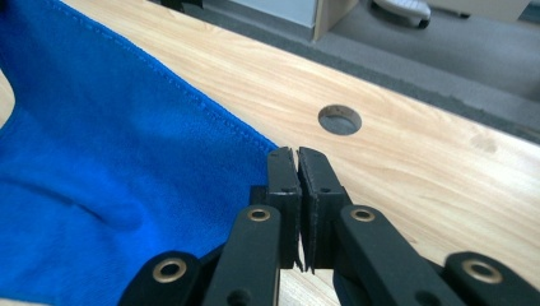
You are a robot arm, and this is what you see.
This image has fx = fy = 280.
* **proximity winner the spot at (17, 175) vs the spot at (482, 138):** The spot at (17, 175)
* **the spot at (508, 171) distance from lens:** 27.7 cm
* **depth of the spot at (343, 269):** 7.1 cm
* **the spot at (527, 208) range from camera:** 25.2 cm
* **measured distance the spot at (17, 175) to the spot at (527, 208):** 47.2 cm
